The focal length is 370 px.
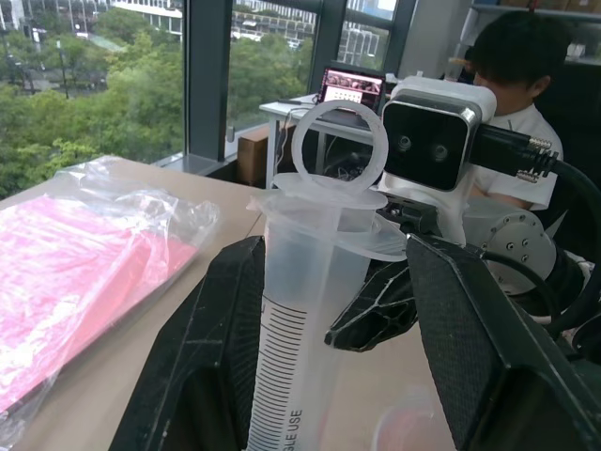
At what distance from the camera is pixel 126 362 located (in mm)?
343

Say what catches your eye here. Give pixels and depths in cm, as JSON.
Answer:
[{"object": "person", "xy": [516, 84], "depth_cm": 88.6}, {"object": "barrel", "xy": [306, 310], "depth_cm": 13.2}]

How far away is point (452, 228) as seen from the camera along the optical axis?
0.597 ft

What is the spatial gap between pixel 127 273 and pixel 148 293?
3.8cm

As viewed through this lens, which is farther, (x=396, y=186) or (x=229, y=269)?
(x=396, y=186)

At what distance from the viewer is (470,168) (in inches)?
6.86

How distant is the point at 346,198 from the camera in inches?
5.48

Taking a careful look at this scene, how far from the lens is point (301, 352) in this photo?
13.9cm

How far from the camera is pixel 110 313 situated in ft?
1.199

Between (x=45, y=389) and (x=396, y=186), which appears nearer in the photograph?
(x=396, y=186)

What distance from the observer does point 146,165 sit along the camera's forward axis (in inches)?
29.60

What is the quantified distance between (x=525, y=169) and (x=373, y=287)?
89 mm

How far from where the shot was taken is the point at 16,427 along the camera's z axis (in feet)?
0.873

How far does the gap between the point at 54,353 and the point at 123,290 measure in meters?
0.097

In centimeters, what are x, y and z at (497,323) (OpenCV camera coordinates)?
(3.2, 1.6, 6.0)

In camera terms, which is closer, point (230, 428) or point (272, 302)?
point (230, 428)

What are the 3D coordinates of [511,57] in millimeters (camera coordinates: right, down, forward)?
(492, -393, 863)

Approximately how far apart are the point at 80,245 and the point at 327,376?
0.399 m
